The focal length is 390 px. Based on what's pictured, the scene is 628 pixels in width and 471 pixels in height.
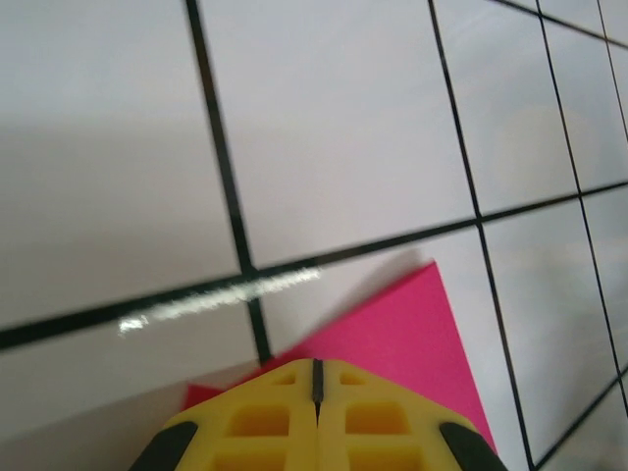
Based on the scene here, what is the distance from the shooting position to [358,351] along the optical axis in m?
0.108

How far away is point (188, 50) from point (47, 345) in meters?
0.070

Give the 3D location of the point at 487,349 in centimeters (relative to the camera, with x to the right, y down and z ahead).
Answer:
(6.5, 4.1, 14.3)

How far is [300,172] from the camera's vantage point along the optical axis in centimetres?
10.5

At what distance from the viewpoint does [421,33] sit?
0.475 feet

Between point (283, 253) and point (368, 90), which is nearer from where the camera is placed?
point (283, 253)

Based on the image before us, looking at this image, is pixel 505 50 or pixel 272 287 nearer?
pixel 272 287

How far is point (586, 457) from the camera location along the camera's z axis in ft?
0.572

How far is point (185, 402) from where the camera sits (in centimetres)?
8.1

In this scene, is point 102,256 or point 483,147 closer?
point 102,256

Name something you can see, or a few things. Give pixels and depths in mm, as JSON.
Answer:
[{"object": "paper", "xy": [392, 329], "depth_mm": 116}]

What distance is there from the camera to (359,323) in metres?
0.109

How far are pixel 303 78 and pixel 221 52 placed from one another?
0.024 metres

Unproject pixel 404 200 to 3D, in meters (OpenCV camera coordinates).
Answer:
(0.030, -0.012, 0.127)

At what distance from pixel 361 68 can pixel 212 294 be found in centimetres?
8.6

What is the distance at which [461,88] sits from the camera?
0.155 meters

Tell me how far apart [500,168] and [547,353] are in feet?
0.272

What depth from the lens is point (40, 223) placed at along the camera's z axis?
71 millimetres
